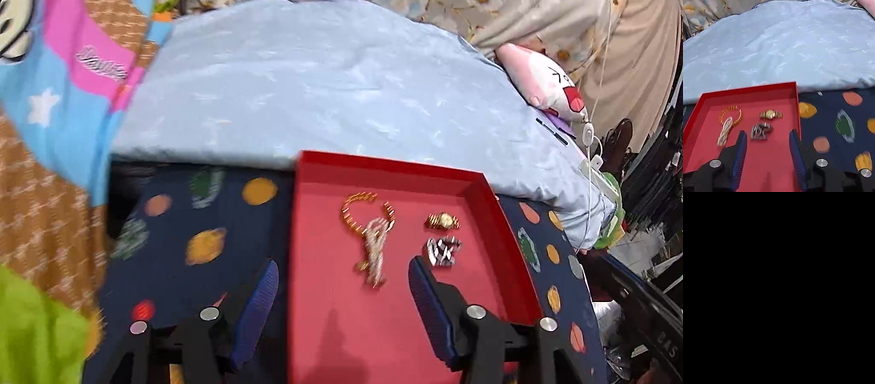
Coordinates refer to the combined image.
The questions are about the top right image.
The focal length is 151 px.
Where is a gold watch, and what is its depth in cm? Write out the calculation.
Position in the image: (771, 114)
Edges: (759, 116), (781, 112)
Size in the image = √((781 - 759)² + (116 - 112)²) = 22 px
Physical size ≈ 4.8 cm
Distance = focal length × physical size / size in the image = 151 × 4.8 / 22 = 32.9 cm
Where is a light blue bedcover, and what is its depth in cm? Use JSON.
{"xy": [811, 51], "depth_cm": 43.1}
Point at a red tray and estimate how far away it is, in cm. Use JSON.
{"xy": [772, 182], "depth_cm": 22.1}
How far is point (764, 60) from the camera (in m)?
0.438
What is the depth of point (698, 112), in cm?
34.2
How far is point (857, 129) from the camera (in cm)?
25.2
